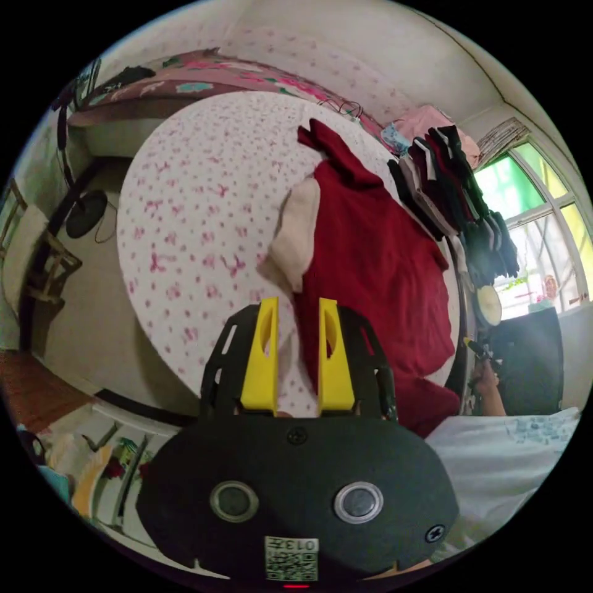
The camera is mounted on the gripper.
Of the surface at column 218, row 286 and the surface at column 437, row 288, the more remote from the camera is the surface at column 437, row 288.
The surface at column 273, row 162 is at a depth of 28.1 centimeters.
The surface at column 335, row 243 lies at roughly 28.9 centimeters from the camera.
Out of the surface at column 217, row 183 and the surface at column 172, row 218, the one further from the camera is the surface at column 217, row 183.
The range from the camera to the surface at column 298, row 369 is 22.2 centimeters.
